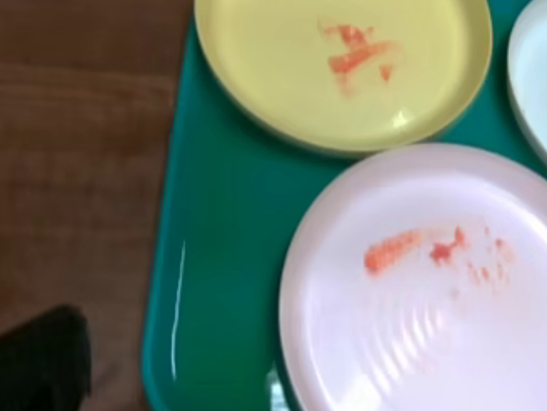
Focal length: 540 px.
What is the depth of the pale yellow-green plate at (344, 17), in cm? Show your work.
Real size ≈ 18.2 cm
Edges: (197, 21), (489, 21)
Size in the image = 489 − 197 = 292 px
Depth = focal length × real size ÷ size in the image = 540 × 18.2 ÷ 292 = 33.7 cm
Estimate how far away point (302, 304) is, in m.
0.268
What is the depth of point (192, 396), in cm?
25.0
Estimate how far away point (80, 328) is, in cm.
9.4
